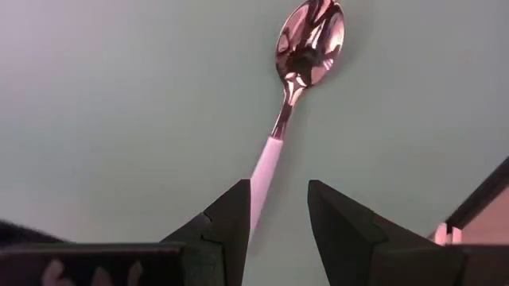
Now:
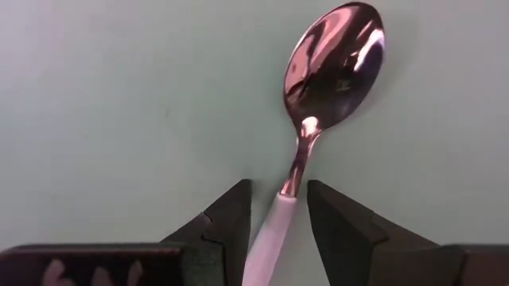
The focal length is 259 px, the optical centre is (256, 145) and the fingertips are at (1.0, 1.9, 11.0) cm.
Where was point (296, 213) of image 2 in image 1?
[283, 153]
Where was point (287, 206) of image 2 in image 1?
[276, 147]
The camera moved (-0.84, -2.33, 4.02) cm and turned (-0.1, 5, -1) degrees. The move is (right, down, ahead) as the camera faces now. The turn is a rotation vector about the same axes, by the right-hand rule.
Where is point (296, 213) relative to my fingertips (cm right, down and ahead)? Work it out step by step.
Match in image 1: (283, 153)
Lens distortion: small
With the camera's turn undone = (283, 153) rotated by (0.1, -5, 1) degrees = (260, 153)
Disparity in y = 153 - 213 = -60 px
Pixels from centre = 153 - 145 = 8 px
Depth = (focal length * move down - pixels from centre * move ahead) / disparity = (259 * (-2.33) - 8 * 4.02) / (-60) = (-603.47 - 32.16) / (-60) = -635.63 / (-60) = 10.6 cm
Right of the camera = (x - centre x) * depth / focal length = (296 - 256) * 10.6 / 259 = 1.6 cm
Down from the camera = (y - centre y) * depth / focal length = (213 - 145) * 10.6 / 259 = 2.8 cm
Offset = (right, down, depth) - fingertips = (1.6, 2.8, 10.6) - (1.0, 1.9, 11.0) = (0.6, 0.9, -0.4) cm
Between the fingers? yes
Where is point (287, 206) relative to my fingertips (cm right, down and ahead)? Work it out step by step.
Match in image 1: (276, 147)
Lens distortion: small
With the camera's turn undone = (276, 147) rotated by (0.1, -5, 1) degrees = (253, 147)
Disparity in y = 147 - 206 = -59 px
Pixels from centre = 147 - 145 = 2 px
Depth = (focal length * move down - pixels from centre * move ahead) / disparity = (259 * (-2.33) - 2 * 4.02) / (-59) = (-603.47 - 8.04) / (-59) = -611.51 / (-59) = 10.4 cm
Right of the camera = (x - centre x) * depth / focal length = (287 - 256) * 10.4 / 259 = 1.2 cm
Down from the camera = (y - centre y) * depth / focal length = (206 - 145) * 10.4 / 259 = 2.4 cm
Offset = (right, down, depth) - fingertips = (1.2, 2.4, 10.4) - (1.0, 1.9, 11.0) = (0.2, 0.5, -0.6) cm
Between the fingers? yes
